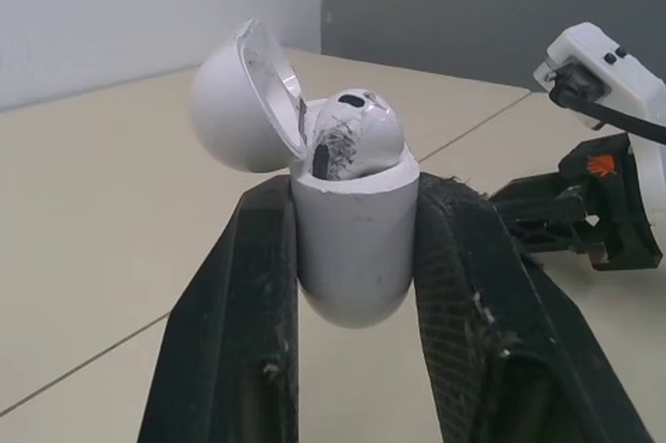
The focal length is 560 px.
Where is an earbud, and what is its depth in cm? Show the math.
Pixel: (358, 135)
Endpoints: (314, 135), (403, 135)
Size in pixels = 403 − 314 = 89 px
Real size ≈ 1.3 cm
Depth = focal length × real size / size in pixels = 560 × 1.3 / 89 = 8.2 cm
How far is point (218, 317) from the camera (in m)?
0.063
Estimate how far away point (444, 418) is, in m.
0.073
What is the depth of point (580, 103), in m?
0.229
